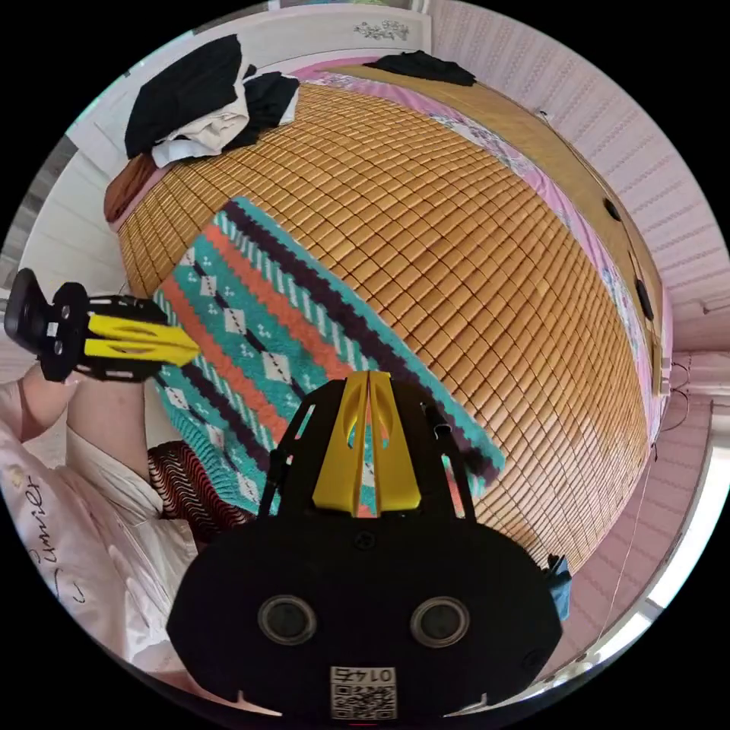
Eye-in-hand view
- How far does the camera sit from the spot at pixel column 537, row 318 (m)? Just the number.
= 0.263
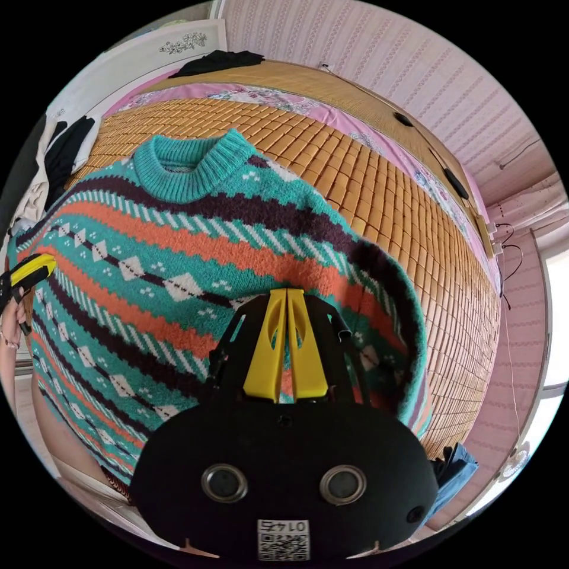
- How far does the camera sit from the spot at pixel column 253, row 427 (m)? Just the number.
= 0.042
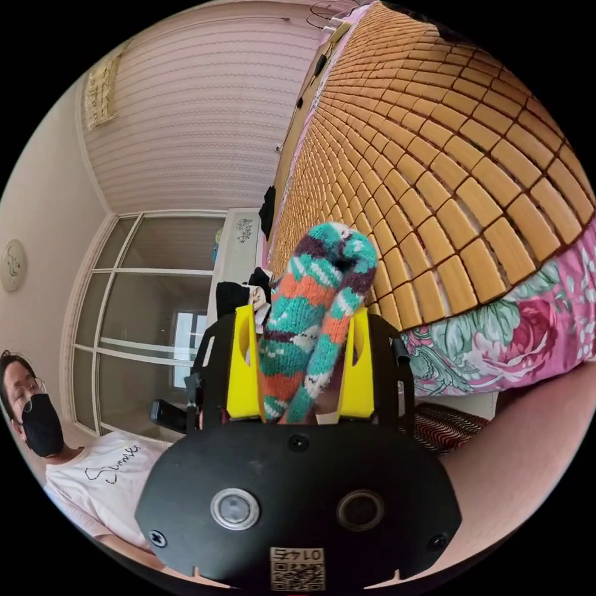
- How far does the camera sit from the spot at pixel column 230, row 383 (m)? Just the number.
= 0.066
